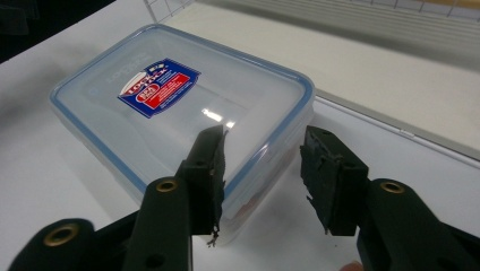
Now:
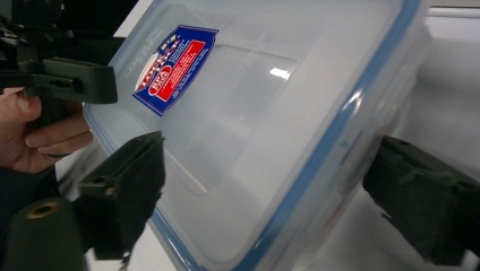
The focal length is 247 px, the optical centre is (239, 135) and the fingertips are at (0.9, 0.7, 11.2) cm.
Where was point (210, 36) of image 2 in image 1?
[193, 74]
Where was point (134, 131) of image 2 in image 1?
[118, 125]
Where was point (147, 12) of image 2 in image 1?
[131, 37]
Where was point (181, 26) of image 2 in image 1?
[169, 59]
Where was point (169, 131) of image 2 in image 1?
[155, 130]
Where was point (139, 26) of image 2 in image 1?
[121, 44]
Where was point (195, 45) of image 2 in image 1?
[181, 77]
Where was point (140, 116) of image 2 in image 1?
[126, 115]
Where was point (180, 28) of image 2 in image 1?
[168, 61]
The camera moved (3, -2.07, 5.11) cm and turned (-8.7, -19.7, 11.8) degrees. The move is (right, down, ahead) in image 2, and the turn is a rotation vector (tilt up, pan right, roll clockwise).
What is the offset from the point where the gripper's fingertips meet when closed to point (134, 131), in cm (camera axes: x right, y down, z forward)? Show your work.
In image 1: (118, 125)
Lens distortion: small
With the camera's turn undone = (118, 125) rotated by (8.7, 19.7, -11.8) degrees = (207, 104)
Disparity in x = 207 - 134 = 73 px
Pixels from centre = 207 - 239 = -32 px
Depth = (focal length · move right - pixels from centre · move ahead) / disparity = (247 · 3 - (-32) · 5.11) / 73 = (741 - (-163.52)) / 73 = 904.52 / 73 = 12.4 cm
Right of the camera = (x - centre x) · depth / focal length = (134 - 239) · 12.4 / 247 = -5.3 cm
Down from the camera = (y - centre y) · depth / focal length = (131 - 135) · 12.4 / 247 = -0.2 cm
From the fingertips = (right, down, depth) - fingertips = (-5.3, -0.2, 12.4) - (0.9, 0.7, 11.2) = (-6.2, -0.9, 1.2) cm
Between the fingers? no
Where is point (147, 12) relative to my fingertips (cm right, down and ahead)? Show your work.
In image 1: (131, 37)
Lens distortion: small
With the camera's turn undone = (131, 37) rotated by (8.7, 19.7, -11.8) degrees = (198, 18)
Disparity in x = 198 - 147 = 51 px
Pixels from centre = 198 - 239 = -41 px
Depth = (focal length · move right - pixels from centre · move ahead) / disparity = (247 · 3 - (-41) · 5.11) / 51 = (741 - (-209.51)) / 51 = 950.51 / 51 = 18.6 cm
Right of the camera = (x - centre x) · depth / focal length = (147 - 239) · 18.6 / 247 = -6.9 cm
Down from the camera = (y - centre y) · depth / focal length = (12 - 135) · 18.6 / 247 = -9.3 cm
From the fingertips = (right, down, depth) - fingertips = (-6.9, -9.3, 18.6) - (0.9, 0.7, 11.2) = (-7.8, -10.0, 7.4) cm
Between the fingers? no
